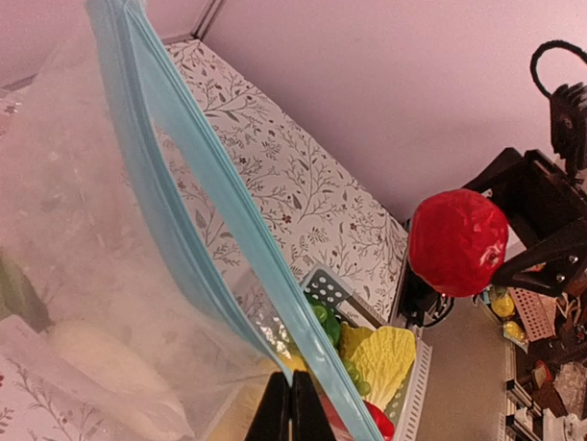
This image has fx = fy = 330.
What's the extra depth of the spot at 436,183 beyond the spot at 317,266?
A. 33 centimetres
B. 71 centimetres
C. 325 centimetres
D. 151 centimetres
A
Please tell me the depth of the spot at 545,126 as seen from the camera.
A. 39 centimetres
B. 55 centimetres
B
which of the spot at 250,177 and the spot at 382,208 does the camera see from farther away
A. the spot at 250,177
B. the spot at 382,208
B
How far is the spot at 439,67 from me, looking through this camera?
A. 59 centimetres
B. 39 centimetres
A
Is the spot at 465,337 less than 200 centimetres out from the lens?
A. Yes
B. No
A
